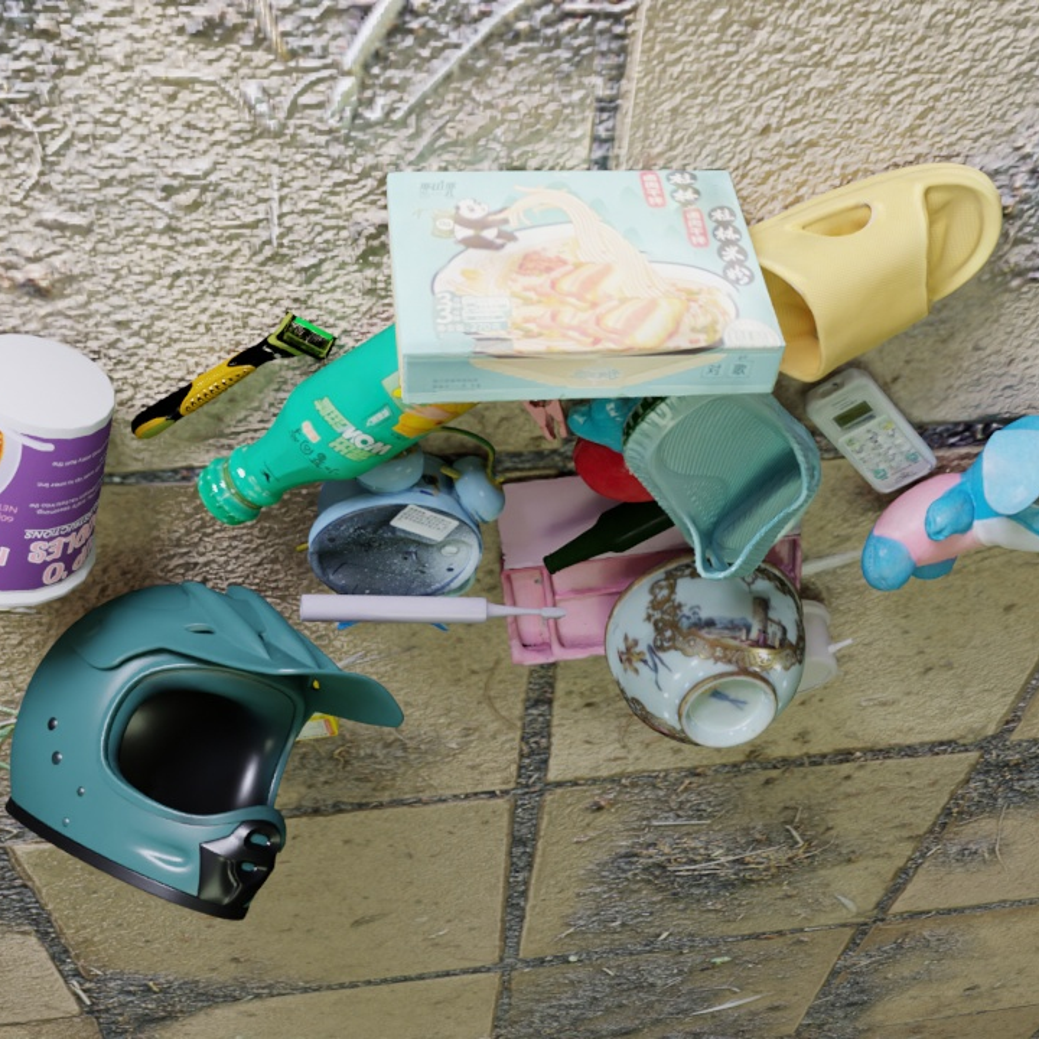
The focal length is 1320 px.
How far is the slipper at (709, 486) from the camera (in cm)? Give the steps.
Edge pixels: (625, 460), (820, 460)
Real span across the view ~ 12.6 cm
Apparent span = 820 - 625 = 195 px
Depth = focal length * real span / apparent span = 1320 * 12.6 / 195 = 85.3 cm
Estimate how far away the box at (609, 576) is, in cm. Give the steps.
Edge pixels: (499, 576), (800, 543)
Real span across the view ~ 22.9 cm
Apparent span = sqrt((800 - 499)**2 + (576 - 543)**2) = 303 px
Depth = focal length * real span / apparent span = 1320 * 22.9 / 303 = 99.8 cm
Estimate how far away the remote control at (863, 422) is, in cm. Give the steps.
Edge pixels: (821, 381), (909, 485)
Real span across the view ~ 9.6 cm
Apparent span = sqrt((909 - 821)**2 + (485 - 381)**2) = 136 px
Depth = focal length * real span / apparent span = 1320 * 9.6 / 136 = 93.2 cm
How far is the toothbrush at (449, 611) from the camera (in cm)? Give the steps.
Edge pixels: (300, 608), (565, 611)
Real span across the view ~ 18.6 cm
Apparent span = sqrt((565 - 300)**2 + (611 - 608)**2) = 265 px
Depth = focal length * real span / apparent span = 1320 * 18.6 / 265 = 92.6 cm
